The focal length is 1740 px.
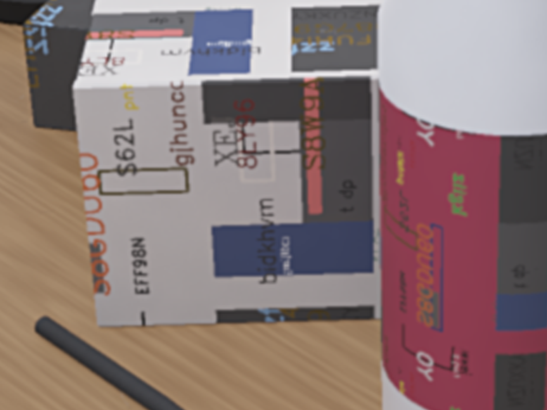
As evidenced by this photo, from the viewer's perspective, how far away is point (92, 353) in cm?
44.4

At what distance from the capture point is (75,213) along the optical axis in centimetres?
51.9

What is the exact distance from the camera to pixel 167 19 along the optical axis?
46.3cm

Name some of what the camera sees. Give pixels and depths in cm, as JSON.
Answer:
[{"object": "bottle", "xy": [508, 153], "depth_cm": 36.0}]

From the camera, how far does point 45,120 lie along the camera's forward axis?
0.57 m

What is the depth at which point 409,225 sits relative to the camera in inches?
15.03

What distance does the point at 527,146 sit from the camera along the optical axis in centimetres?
35.9

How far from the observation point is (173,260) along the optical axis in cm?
45.3

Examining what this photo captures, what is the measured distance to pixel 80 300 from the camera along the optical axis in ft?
1.56
